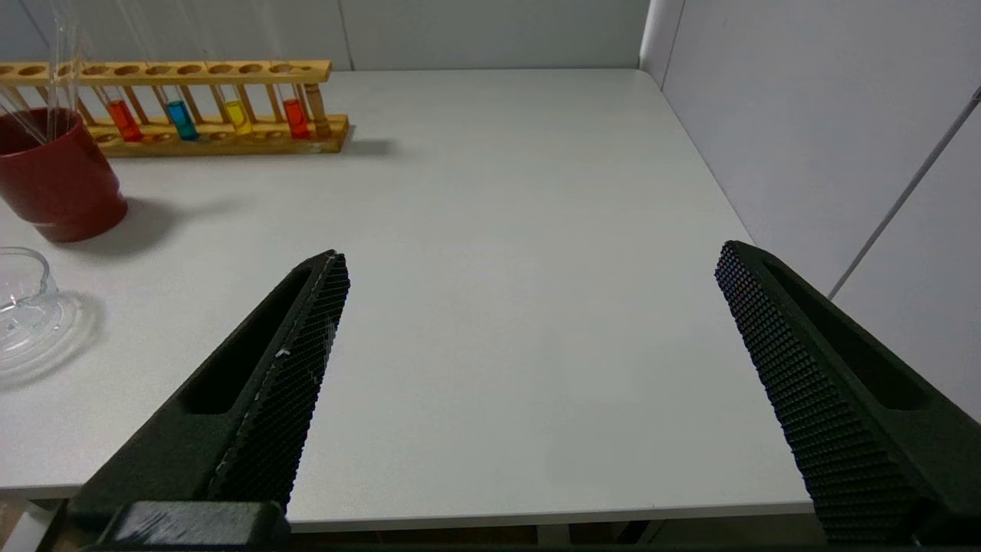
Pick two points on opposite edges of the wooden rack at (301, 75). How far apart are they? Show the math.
Real span: about 9.0 cm
Opposite edges: (212, 63), (214, 154)
Span in pixels = sqrt((214 - 212)^2 + (154 - 63)^2) = 91 px
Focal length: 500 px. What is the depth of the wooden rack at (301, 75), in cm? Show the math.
Depth = focal length * real span / span in pixels = 500 * 9.0 / 91 = 49.5 cm
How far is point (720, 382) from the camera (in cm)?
33.0
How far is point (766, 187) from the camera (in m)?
0.417
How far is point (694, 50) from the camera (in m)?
0.543
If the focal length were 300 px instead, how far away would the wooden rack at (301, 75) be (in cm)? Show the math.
Depth = focal length * real span / span in pixels = 300 * 9.0 / 91 = 29.7 cm
